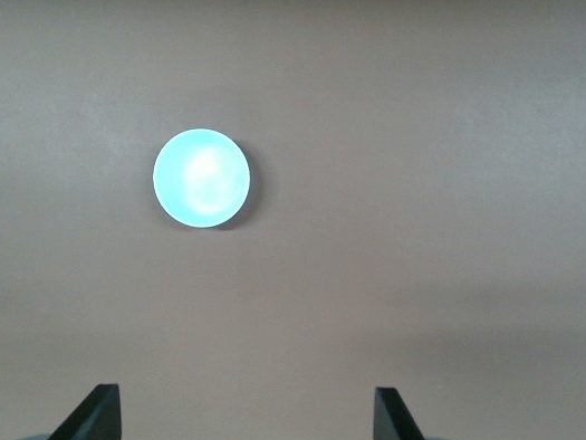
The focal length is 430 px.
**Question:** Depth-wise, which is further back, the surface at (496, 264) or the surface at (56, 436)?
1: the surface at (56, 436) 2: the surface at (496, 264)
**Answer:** 2

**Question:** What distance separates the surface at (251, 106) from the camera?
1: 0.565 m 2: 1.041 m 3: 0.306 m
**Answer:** 1

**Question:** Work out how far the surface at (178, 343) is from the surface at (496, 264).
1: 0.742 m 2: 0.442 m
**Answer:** 2

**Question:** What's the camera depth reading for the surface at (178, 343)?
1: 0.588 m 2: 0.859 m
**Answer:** 1

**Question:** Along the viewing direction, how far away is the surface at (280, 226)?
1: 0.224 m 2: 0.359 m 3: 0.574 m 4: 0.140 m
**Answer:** 3

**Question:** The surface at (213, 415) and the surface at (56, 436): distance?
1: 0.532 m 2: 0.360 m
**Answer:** 1

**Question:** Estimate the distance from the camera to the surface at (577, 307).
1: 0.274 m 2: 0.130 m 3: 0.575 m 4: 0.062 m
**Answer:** 3

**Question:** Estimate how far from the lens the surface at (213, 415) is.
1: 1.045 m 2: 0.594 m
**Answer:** 2

